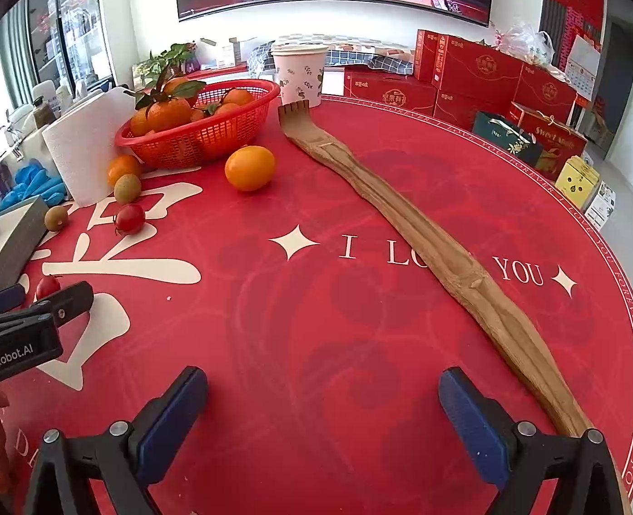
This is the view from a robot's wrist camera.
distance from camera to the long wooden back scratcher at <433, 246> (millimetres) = 149
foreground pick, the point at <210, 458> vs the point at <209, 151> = point at <210, 458>
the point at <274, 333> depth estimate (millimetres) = 125
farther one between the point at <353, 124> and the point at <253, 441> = point at <353, 124>
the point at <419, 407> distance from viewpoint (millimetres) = 99
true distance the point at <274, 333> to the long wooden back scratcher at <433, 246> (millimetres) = 98
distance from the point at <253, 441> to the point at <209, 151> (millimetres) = 217
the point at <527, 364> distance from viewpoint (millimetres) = 99
